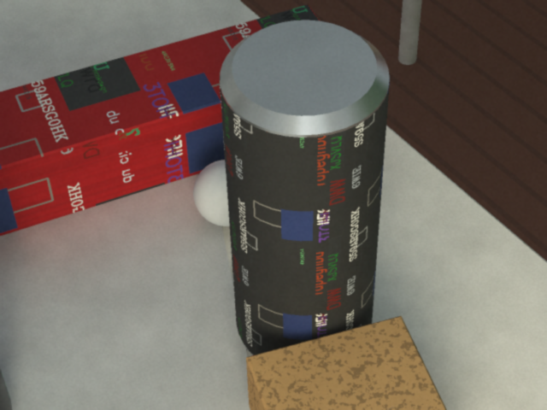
(1) Compute the depth of the point at (144, 329) in camera coordinates. (in millimeters) Use a full sentence.
Solution: From the look of it, the point at (144, 329) is 464 millimeters from the camera.
(2) depth check: the point at (237, 279) vs the can located at (303, 179), which is farther
Use a full sentence.
Solution: When the point at (237, 279) and the can located at (303, 179) are compared by camera distance, the farther is the point at (237, 279).
(3) Is the point at (389, 134) more in the foreground than the point at (540, 131)? True or false?
Solution: true
(4) Which is at less depth: the point at (326, 349) or the point at (33, 246)? Use a full sentence.
Solution: Checking the point at (326, 349) against the point at (33, 246), the one with less depth is the point at (326, 349).
(5) For the log: distance between the point at (287, 279) and the point at (237, 279)? (in millimeters) Use a full sentence.
Solution: The point at (287, 279) and the point at (237, 279) sit about 31 millimeters from each other.
(6) what depth is the point at (287, 279) at
(in millimeters) Use a full sentence.
Solution: In camera coordinates, the point at (287, 279) has a depth of 402 millimeters.
(7) Could you tell me how far apart the point at (33, 246) and the can located at (303, 179) really are? (in millimeters) Use a full sentence.
Solution: The actual distance between the point at (33, 246) and the can located at (303, 179) is close to 172 millimeters.
